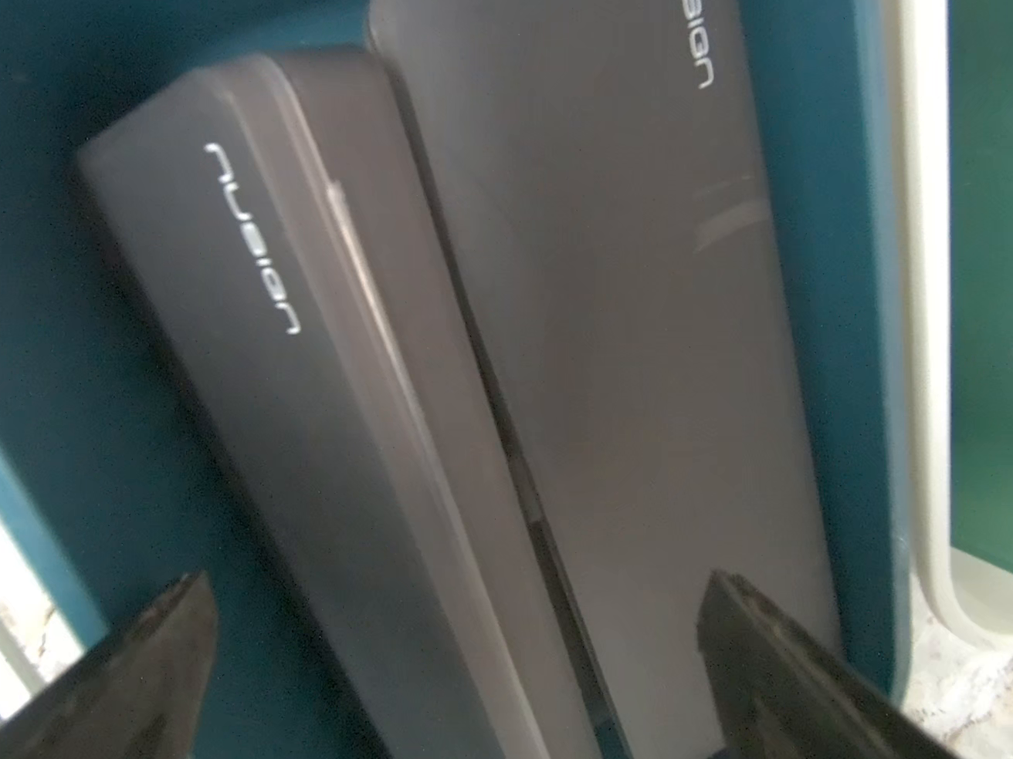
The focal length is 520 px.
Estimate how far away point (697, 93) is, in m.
0.100
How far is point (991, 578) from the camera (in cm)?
16.4
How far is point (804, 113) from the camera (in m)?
0.115
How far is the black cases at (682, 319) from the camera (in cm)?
11.5
